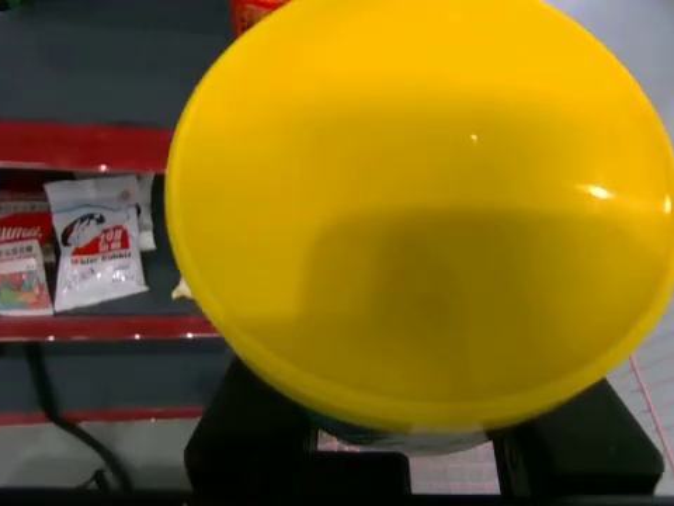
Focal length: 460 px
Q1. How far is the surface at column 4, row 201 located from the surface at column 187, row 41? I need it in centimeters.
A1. 52.9 cm

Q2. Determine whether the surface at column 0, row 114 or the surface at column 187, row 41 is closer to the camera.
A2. The surface at column 0, row 114

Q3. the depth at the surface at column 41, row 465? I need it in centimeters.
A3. 103.0 cm

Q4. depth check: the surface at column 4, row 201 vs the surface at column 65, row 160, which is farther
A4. The surface at column 4, row 201

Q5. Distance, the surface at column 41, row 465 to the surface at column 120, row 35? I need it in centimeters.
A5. 98.0 cm

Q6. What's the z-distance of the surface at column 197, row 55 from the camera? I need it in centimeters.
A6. 46.1 cm

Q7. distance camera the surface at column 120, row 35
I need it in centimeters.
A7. 46.5 cm

